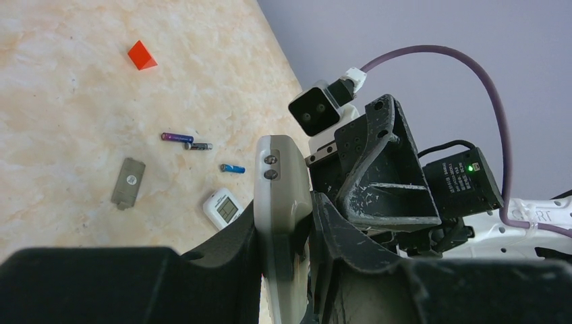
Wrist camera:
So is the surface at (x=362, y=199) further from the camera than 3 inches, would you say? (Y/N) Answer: Y
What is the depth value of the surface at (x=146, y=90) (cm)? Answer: 38.8
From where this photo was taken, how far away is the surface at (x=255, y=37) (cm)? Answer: 64.5
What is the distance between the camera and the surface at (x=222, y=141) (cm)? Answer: 46.9
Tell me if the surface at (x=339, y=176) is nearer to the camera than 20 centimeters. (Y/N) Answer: N
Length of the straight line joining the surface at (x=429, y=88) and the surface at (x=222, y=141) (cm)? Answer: 48.8
